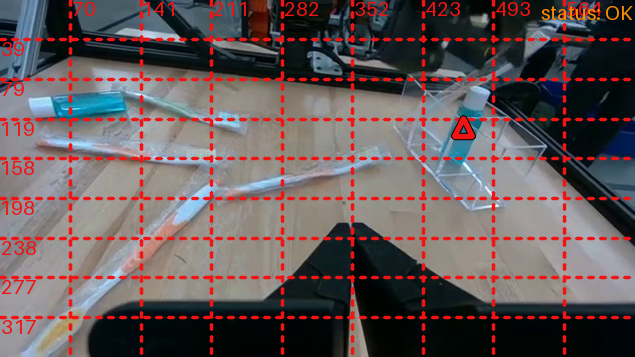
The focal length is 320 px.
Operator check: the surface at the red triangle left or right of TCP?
Easy: right.
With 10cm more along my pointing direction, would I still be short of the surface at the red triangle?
Yes
